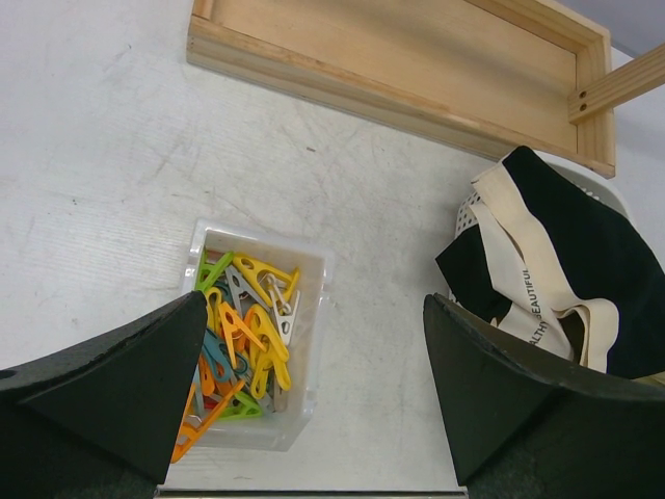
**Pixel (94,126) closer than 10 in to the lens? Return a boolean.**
False

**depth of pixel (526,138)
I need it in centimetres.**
About 50.3 cm.

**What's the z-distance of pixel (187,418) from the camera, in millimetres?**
About 317 mm.

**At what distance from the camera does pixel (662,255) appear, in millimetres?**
About 658 mm.

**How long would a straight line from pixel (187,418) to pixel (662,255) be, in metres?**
About 0.747 m.

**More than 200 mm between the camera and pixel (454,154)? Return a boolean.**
True

